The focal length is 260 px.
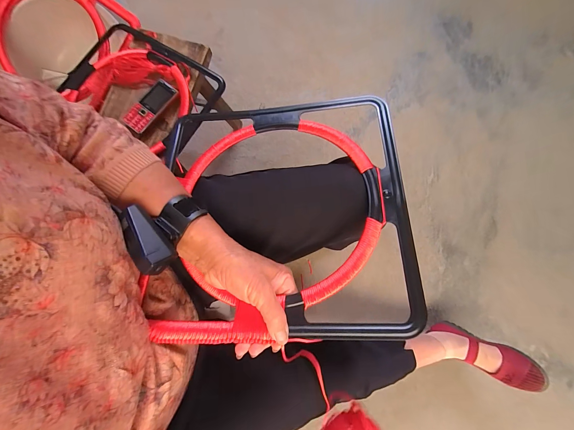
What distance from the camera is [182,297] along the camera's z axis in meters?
0.324

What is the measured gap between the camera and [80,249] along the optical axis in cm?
19.9

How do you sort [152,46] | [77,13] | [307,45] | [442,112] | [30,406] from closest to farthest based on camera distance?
[30,406] → [152,46] → [77,13] → [442,112] → [307,45]

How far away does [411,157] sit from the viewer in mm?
927

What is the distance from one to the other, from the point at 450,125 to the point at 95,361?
1.110 meters

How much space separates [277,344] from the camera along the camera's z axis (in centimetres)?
27.2

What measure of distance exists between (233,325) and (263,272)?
0.230 feet

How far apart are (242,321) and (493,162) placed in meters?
1.023

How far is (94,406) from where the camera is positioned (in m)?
0.192

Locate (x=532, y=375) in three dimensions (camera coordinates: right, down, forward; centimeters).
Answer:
(56.3, 36.8, 59.1)

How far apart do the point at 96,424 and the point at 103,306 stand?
0.082 m

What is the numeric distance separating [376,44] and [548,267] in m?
1.024

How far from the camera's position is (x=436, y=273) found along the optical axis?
2.722ft

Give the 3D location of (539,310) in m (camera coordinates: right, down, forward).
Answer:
(0.787, 0.299, 0.804)

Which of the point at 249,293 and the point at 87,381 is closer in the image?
the point at 87,381

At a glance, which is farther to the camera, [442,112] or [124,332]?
[442,112]

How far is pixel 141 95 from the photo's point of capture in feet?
1.976

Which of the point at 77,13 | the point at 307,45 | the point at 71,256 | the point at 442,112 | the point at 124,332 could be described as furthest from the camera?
the point at 307,45

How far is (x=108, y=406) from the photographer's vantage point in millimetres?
203

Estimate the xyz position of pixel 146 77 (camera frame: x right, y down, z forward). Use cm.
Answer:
(-32.7, -31.9, 59.8)

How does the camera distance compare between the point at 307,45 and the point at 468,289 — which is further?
the point at 307,45

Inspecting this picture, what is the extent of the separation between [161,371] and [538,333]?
1.071 meters

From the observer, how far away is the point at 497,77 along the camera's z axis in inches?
37.69
